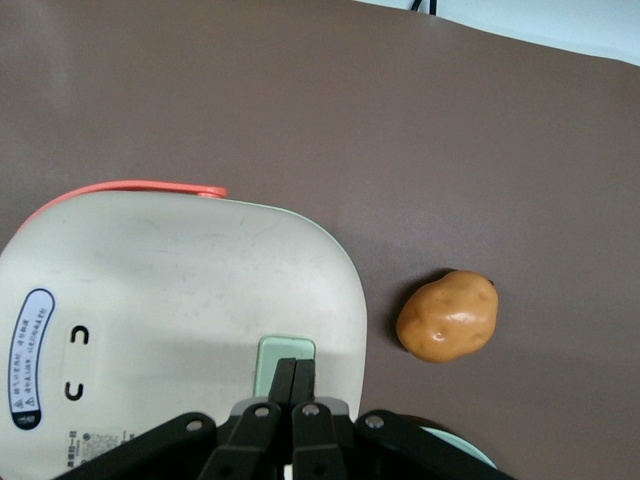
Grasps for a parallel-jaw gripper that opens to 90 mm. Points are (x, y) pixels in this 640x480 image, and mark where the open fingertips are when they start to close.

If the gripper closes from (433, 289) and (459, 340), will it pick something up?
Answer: No

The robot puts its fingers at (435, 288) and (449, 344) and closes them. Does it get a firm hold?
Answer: No

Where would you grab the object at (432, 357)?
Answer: [[425, 271], [467, 359]]

